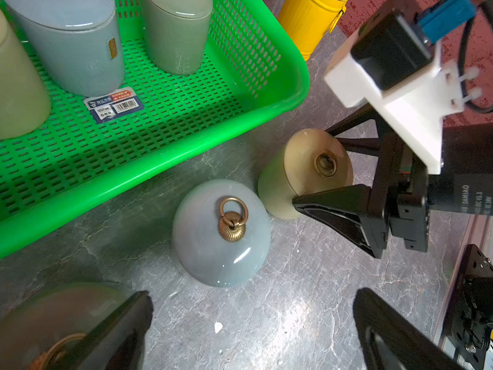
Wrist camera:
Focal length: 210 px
Input: Would getting the green canister at (178, 12) to the blue-grey tea canister at (222, 229) involve moving it closer to the camera or farther from the camera? Format: JSON
Output: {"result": "closer"}
Input: The basket at (27, 182): which way does the blue-grey tea canister at (222, 229) have to move to get there, right or left? Format: JSON
Output: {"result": "left"}
Input: Image-frame direction for moving the green canister at (178, 12) into line with the gripper: left or right? Format: JSON
Output: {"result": "right"}
Input: Answer up or down. In the frame, which way is the green canister at (178, 12) from the basket at (27, 182)? Format: JSON
Output: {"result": "up"}
